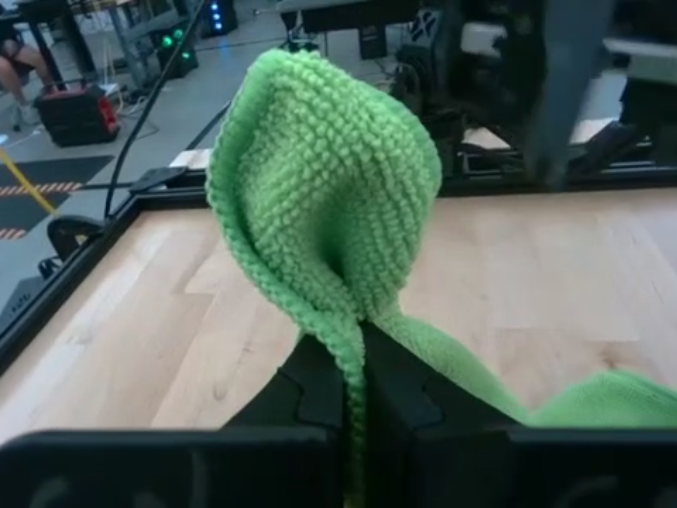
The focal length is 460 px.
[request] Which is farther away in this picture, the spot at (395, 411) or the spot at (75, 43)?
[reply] spot at (75, 43)
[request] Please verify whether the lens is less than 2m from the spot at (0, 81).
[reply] Nope
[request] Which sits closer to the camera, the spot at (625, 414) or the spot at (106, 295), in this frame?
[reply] spot at (625, 414)
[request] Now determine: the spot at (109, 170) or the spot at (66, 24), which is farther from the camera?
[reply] spot at (66, 24)
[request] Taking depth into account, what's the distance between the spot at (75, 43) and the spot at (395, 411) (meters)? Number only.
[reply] 4.54
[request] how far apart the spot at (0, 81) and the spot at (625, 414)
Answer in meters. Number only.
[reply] 4.72
